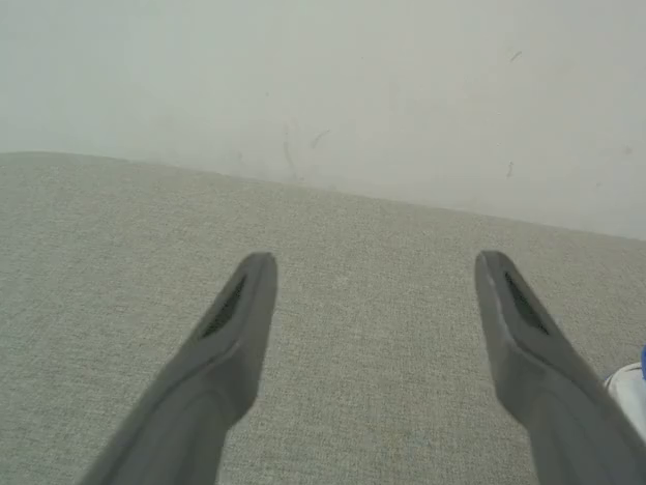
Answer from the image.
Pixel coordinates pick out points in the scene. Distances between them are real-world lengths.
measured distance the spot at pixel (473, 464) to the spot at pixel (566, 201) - 447 mm
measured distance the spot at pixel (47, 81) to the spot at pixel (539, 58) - 564 mm
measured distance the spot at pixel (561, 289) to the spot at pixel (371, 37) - 330 mm
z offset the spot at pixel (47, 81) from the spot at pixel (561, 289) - 282 mm
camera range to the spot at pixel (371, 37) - 526 mm
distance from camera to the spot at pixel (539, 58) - 501 mm
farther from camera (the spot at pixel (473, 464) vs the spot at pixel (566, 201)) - the spot at pixel (566, 201)
